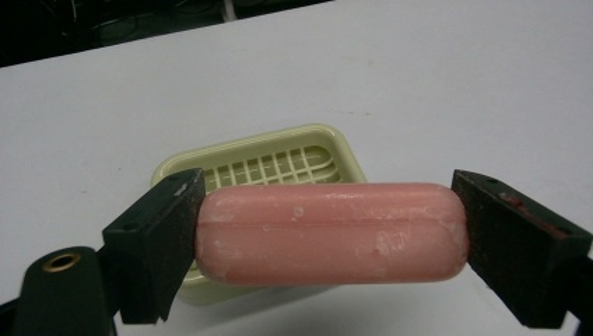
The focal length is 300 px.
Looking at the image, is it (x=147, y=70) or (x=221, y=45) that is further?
(x=221, y=45)

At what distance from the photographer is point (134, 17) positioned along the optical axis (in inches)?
66.39

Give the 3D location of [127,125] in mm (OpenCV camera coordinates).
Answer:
(-138, -35, 247)

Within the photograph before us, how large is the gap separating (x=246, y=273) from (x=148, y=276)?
0.085 ft

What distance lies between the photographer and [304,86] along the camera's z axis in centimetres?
27.4

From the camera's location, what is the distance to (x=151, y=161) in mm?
226

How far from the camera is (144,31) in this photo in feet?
5.274

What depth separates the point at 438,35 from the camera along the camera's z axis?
0.321 meters

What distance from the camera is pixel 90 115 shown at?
0.832ft

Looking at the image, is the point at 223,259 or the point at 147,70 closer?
the point at 223,259

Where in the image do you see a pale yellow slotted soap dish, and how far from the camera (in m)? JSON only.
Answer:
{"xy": [280, 163], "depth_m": 0.205}

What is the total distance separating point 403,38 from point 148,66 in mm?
259

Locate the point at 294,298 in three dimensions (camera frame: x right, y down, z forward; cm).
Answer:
(-0.1, 7.3, 17.0)

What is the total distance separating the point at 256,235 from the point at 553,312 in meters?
0.069

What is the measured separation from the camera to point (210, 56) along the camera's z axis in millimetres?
300

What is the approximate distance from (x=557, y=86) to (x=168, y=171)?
0.337 metres

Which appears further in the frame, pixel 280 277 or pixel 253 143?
pixel 253 143

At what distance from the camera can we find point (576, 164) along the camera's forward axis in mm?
224
